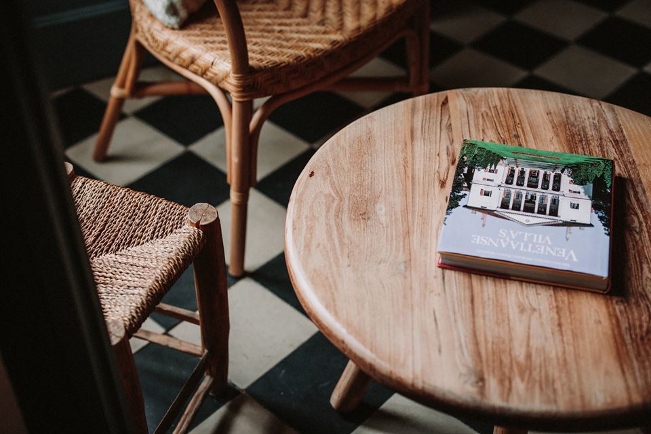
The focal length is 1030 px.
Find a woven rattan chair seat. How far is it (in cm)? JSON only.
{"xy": [132, 247], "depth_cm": 180.1}
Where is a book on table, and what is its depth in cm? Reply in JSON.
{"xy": [530, 215], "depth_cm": 165.2}
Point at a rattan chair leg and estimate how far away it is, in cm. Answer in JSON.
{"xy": [212, 293], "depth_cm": 189.3}
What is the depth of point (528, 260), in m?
1.577
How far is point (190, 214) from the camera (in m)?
1.801
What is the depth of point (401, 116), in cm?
190.5
